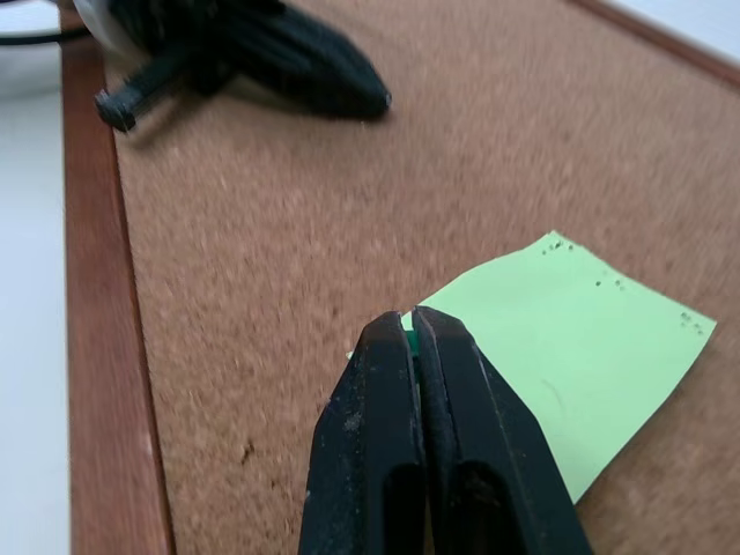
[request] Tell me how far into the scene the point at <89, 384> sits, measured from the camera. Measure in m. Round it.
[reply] about 0.11 m
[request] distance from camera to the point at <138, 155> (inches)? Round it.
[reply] about 7 in
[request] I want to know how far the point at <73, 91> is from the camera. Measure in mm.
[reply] about 199 mm
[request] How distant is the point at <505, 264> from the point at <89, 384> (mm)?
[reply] about 113 mm
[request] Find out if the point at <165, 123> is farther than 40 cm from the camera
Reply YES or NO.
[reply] NO
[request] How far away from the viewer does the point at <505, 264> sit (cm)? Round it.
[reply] about 13 cm
